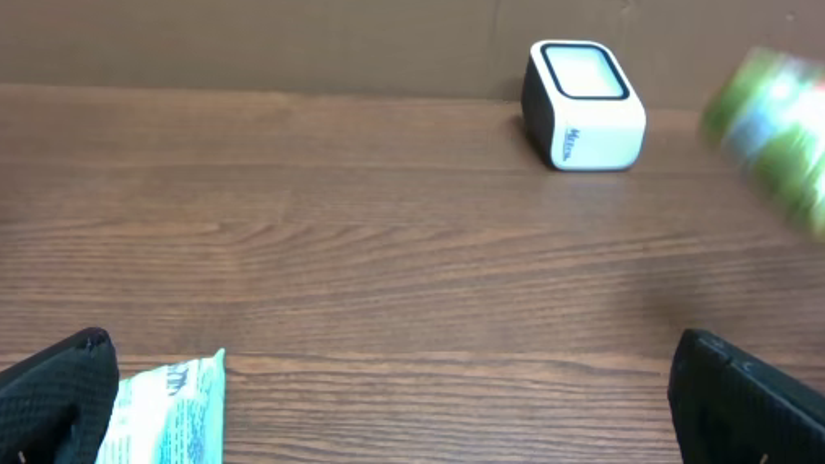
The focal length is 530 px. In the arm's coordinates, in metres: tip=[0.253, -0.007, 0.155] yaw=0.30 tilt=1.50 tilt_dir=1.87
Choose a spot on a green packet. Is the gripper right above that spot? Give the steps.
Green packet: at (166, 415)
Where the gripper would land: below the image
Error right in the image ~ -0.084 m
Error up in the image ~ 0.078 m
Image right, in the arm's axes = (cos(yaw), sin(yaw)) = (cos(0.30), sin(0.30)) = (0.955, 0.296)
Image up, in the arm's axes = (-sin(yaw), cos(yaw)) = (-0.296, 0.955)
Move = error right * image right + error up * image up = -0.084 * (0.955, 0.296) + 0.078 * (-0.296, 0.955) = (-0.103, 0.050) m
Goal = tip + move = (0.253, -0.007) + (-0.103, 0.050) = (0.150, 0.043) m
Distance to move = sqrt((-0.103)**2 + 0.050**2) = 0.114 m
Lined up (within 0.02 m)? 0.114 >= 0.02, so no
